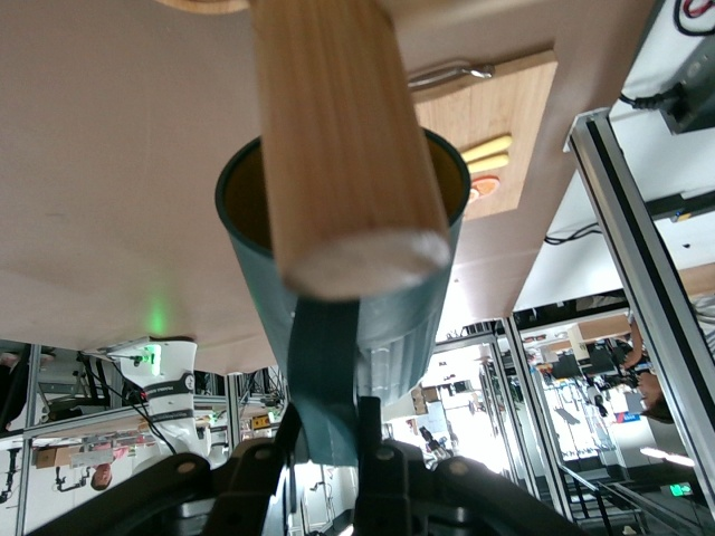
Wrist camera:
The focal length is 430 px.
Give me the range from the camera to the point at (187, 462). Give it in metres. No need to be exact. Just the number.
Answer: 0.11
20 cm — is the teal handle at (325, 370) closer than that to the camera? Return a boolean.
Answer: true
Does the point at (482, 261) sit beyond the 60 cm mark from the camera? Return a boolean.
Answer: true
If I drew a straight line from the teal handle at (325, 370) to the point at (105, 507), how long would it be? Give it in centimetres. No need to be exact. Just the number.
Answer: 6
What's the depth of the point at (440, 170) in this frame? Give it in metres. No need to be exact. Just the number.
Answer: 0.15
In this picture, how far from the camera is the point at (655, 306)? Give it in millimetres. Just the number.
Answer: 455
